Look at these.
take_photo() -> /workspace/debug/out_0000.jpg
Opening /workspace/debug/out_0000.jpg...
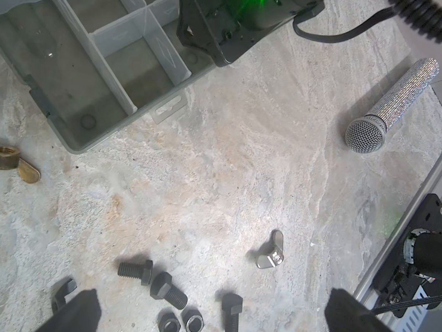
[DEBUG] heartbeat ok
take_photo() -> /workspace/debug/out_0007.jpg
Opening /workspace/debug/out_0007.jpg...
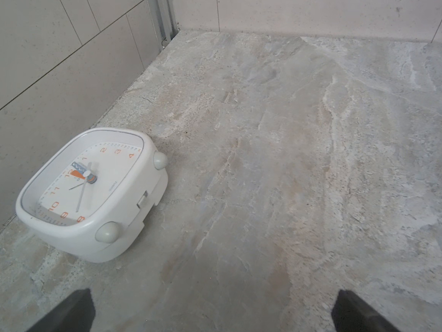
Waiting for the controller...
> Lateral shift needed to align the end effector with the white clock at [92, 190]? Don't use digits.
Left by eight centimetres.
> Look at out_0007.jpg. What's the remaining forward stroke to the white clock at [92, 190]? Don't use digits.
Nine centimetres.
